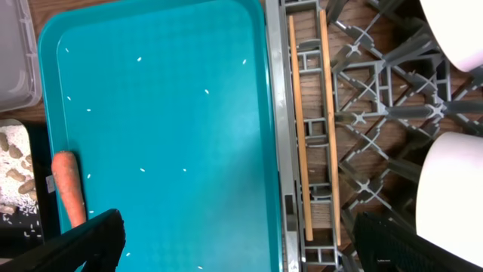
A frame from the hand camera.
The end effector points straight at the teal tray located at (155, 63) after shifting 10.7 cm left and 2.5 cm up.
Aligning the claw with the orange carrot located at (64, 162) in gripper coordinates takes 22.9 cm left and 9.3 cm down.
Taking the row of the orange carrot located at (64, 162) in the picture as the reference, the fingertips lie below it.
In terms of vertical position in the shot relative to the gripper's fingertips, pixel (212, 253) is further down.
